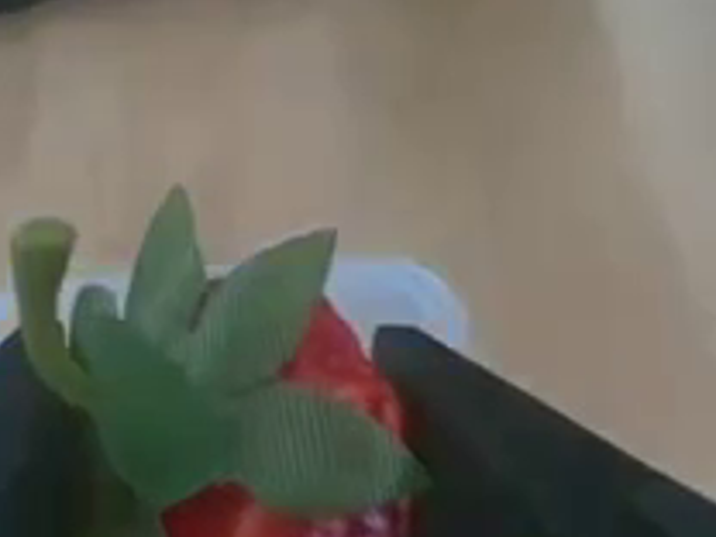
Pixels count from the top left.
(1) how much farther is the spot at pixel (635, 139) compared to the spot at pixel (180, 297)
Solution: 313 mm
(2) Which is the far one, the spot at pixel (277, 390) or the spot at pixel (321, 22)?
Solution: the spot at pixel (321, 22)
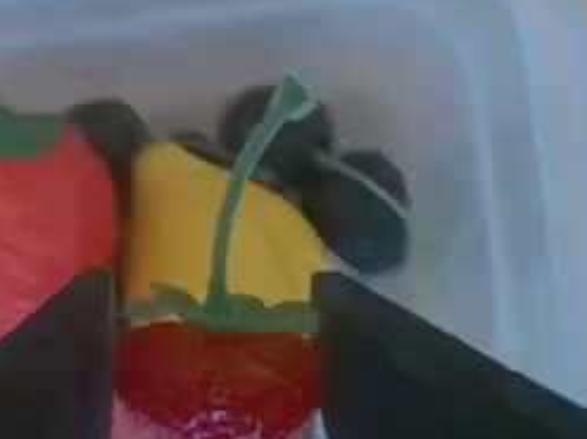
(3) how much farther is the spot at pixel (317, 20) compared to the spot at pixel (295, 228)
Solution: 38 mm
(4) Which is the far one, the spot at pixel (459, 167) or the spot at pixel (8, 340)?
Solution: the spot at pixel (459, 167)
